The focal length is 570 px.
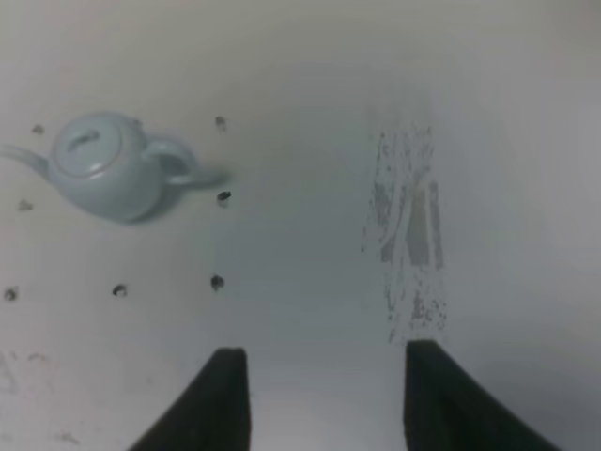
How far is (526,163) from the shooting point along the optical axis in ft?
1.350

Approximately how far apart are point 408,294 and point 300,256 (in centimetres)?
8.0

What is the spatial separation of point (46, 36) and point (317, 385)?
0.398m

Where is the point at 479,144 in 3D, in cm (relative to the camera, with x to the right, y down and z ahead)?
(13.0, -6.1, 42.2)

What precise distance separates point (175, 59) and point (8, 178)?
0.168m

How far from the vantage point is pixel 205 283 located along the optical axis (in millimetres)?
412

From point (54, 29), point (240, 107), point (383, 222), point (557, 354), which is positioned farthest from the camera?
point (54, 29)

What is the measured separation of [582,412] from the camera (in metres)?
0.346

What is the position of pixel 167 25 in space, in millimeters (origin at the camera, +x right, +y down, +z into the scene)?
(-120, -178, 510)

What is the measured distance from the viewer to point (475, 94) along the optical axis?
0.439m

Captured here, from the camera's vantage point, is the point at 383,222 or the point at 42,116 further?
the point at 42,116

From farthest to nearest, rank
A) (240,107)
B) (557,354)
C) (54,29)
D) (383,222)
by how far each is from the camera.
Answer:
(54,29)
(240,107)
(383,222)
(557,354)

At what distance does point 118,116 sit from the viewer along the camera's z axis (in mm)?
391

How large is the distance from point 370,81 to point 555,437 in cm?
28.3

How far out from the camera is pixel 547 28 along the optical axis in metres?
0.452

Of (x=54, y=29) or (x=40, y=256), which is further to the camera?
(x=54, y=29)

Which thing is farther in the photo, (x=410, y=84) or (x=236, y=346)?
(x=410, y=84)

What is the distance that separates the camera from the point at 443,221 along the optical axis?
0.403 m

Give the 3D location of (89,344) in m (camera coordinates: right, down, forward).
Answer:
(-0.150, 0.083, 0.407)

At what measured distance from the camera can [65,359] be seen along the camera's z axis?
0.405 m

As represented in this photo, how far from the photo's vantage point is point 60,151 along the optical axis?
1.243ft

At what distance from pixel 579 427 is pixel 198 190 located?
0.993ft

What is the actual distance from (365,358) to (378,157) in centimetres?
15.0
